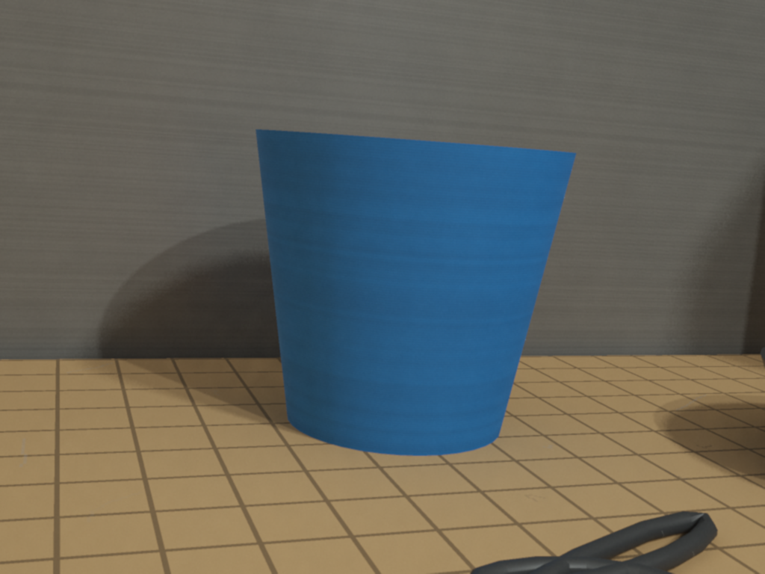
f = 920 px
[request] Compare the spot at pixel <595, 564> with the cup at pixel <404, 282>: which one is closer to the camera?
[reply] The spot at pixel <595, 564>.
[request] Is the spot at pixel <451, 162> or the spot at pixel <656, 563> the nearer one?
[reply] The spot at pixel <656, 563>.
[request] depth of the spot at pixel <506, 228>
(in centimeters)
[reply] About 22.0 cm.
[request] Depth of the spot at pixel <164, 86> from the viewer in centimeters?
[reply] About 30.9 cm.
